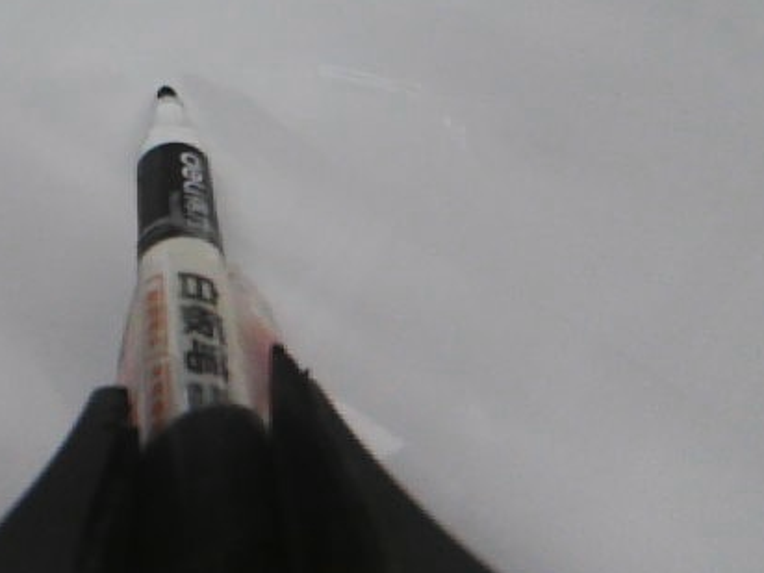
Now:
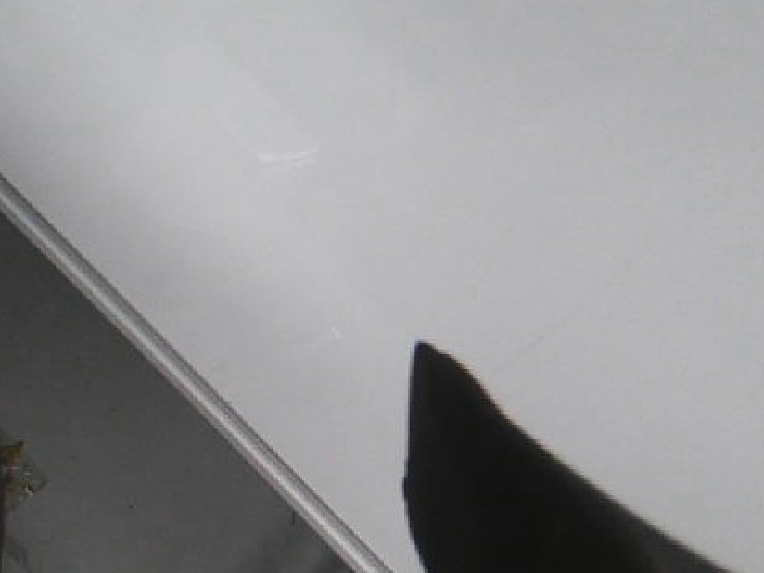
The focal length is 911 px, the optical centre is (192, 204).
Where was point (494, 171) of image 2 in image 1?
out of view
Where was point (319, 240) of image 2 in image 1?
out of view
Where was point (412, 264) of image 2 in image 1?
out of view
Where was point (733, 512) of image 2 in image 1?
out of view
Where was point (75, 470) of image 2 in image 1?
out of view
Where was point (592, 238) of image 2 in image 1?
out of view
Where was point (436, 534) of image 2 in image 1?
on the gripper
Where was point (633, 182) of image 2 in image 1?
out of view
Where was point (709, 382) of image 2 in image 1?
out of view
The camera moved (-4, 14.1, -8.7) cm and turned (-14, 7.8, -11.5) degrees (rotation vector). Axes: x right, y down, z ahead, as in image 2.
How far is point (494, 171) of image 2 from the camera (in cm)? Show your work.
In image 1: out of view, so can't triangulate
Depth ≈ 34.2 cm
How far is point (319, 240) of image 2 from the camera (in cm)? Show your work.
In image 1: out of view, so can't triangulate
Depth ≈ 39.3 cm
